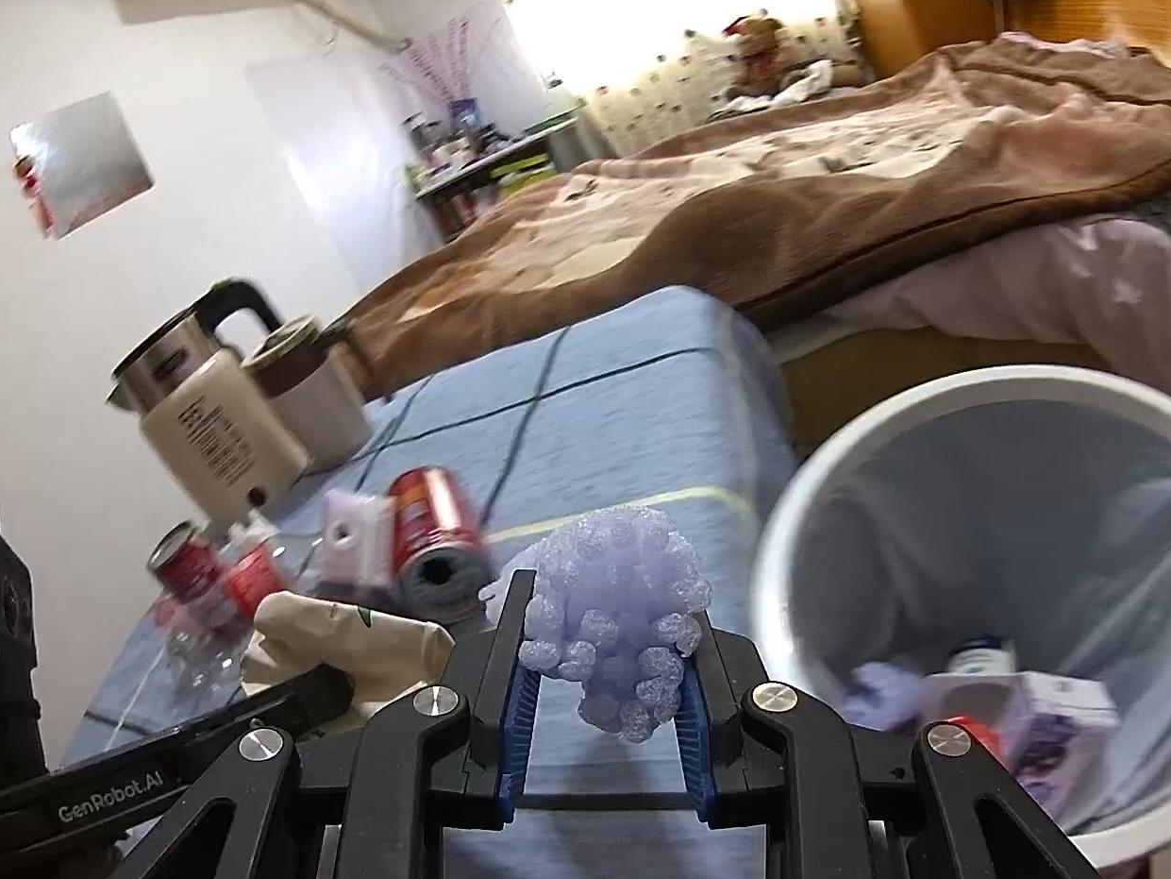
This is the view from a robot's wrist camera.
The physical width of the can seen at column 441, row 562 comes out to 4.4 cm.
Going straight from the brown blanket seen at column 781, row 212 to the white lined trash bin seen at column 1075, row 515 covers 47.9 cm.
Between the white lined trash bin seen at column 1075, row 515 and the brown blanket seen at column 781, row 212, the greater distance from the camera belongs to the brown blanket.
